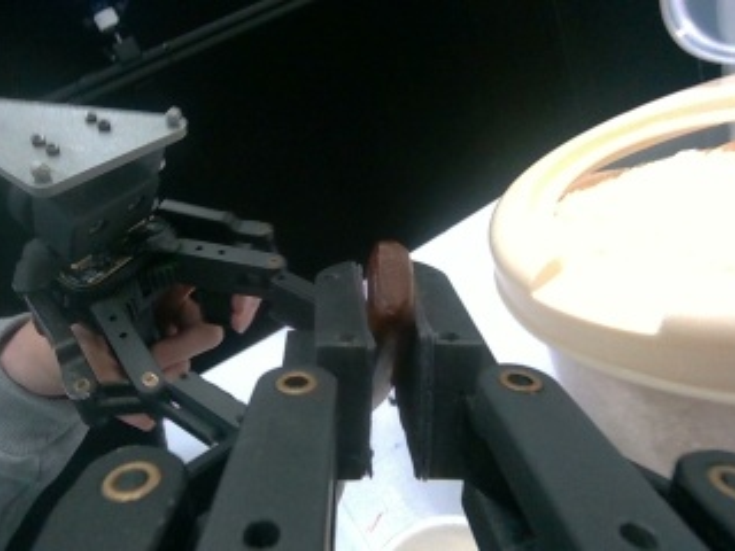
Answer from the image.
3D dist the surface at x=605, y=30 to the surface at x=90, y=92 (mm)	1289
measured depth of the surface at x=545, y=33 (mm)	1346
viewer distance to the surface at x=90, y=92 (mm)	940
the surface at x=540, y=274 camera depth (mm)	165
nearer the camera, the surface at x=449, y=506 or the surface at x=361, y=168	surface at x=449, y=506
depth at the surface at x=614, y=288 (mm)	149
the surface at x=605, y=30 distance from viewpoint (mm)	1373
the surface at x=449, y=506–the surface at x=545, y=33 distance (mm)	1379
